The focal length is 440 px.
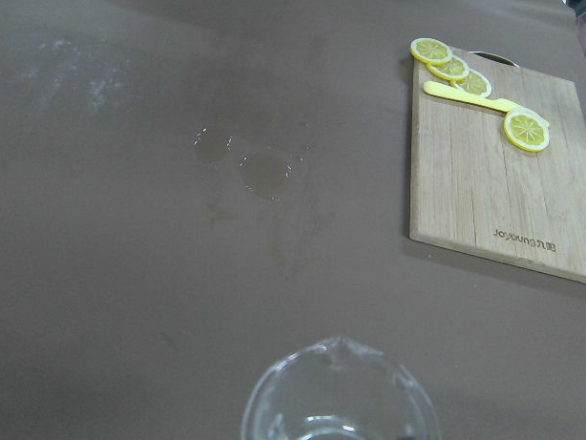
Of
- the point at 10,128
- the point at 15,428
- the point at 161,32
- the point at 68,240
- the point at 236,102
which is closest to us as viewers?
the point at 15,428

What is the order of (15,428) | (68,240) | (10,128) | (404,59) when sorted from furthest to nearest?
1. (404,59)
2. (10,128)
3. (68,240)
4. (15,428)

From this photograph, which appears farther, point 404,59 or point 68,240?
point 404,59

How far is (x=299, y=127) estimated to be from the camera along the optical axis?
1.656 feet

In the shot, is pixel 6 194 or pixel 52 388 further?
pixel 6 194

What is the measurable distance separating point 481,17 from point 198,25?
45.9cm

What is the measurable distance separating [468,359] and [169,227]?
0.295 metres

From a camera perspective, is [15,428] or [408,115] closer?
[15,428]

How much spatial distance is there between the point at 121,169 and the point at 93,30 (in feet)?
0.692

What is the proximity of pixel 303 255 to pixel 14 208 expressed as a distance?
25.9 cm

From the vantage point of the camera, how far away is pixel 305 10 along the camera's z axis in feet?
2.059

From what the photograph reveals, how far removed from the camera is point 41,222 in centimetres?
38.3

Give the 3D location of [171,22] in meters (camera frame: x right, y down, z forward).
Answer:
(-0.154, -0.249, 0.556)

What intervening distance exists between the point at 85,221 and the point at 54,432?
0.171 metres

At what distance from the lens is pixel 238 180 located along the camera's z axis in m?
0.448

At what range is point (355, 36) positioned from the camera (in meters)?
0.618

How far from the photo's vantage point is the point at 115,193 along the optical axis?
1.355 feet

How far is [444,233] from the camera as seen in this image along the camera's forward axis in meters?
0.444

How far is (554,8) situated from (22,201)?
0.876 metres

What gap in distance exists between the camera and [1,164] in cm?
40.5

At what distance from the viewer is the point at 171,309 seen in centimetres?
36.6

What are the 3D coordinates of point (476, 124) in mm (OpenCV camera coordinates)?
(226, -117, 543)

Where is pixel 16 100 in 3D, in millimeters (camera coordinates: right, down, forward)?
(-280, -121, 446)
